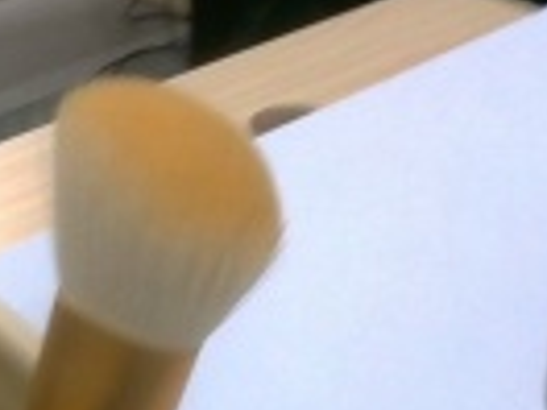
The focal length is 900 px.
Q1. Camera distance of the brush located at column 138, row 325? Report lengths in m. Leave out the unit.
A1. 0.117

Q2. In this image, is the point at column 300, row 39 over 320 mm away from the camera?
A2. yes

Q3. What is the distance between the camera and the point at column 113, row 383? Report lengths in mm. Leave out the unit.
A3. 121

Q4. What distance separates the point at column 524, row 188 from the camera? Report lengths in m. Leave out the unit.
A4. 0.416

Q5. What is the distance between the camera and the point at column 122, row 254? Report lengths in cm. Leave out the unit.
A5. 11.3

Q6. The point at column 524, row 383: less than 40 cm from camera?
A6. yes

